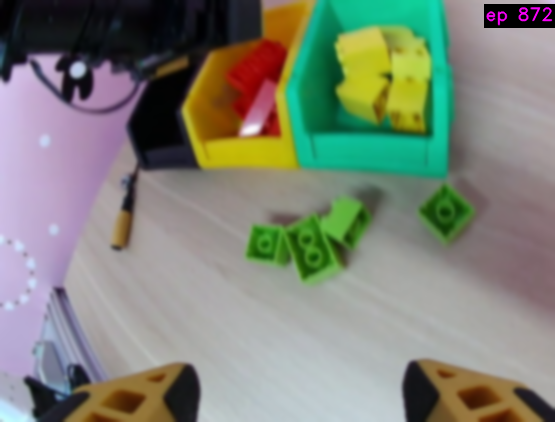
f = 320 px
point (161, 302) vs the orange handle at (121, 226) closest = Point (161, 302).
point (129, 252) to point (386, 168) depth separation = 17.6 centimetres.
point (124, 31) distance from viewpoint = 15.3 centimetres.
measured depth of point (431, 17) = 19.5 centimetres.
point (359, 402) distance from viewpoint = 20.5 centimetres.
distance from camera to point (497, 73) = 22.9 centimetres.
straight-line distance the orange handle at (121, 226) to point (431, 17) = 43.2 centimetres.
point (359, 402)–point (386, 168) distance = 17.8 centimetres.
